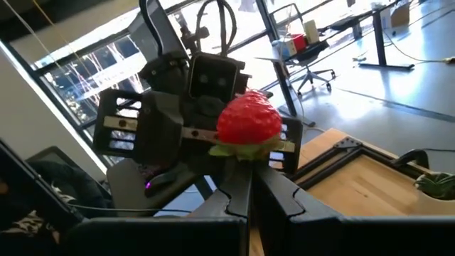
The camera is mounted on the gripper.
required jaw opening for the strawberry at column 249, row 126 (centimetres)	2.9
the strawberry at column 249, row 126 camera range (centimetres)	10.0
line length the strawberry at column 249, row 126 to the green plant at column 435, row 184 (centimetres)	50.9
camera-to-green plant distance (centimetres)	42.8
